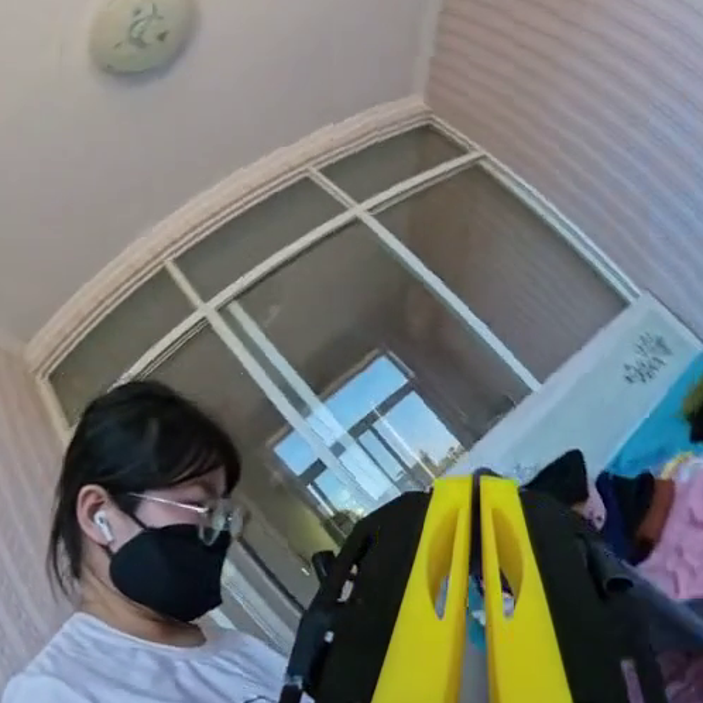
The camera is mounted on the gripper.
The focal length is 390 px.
**Question:** Depth reading at point x=338, y=674?
**Answer:** ~0.05 metres.

**Question:** Checking: how far is point x=301, y=349 from my camera right now?
**Answer:** ~2.20 metres.

**Question:** Point x=394, y=404 and point x=266, y=235: distance?
**Answer:** ~1.29 metres.

**Question:** Is point x=266, y=235 in front of point x=681, y=380, as seen from the camera? Reply YES or NO.
**Answer:** NO.

**Question:** What is the Euclidean distance between point x=532, y=222 and point x=338, y=674?
**Answer:** ~2.84 metres.

**Question:** Identify whichever of point x=394, y=404 and point x=532, y=222 lies farther from the camera.
**Answer:** Point x=532, y=222.

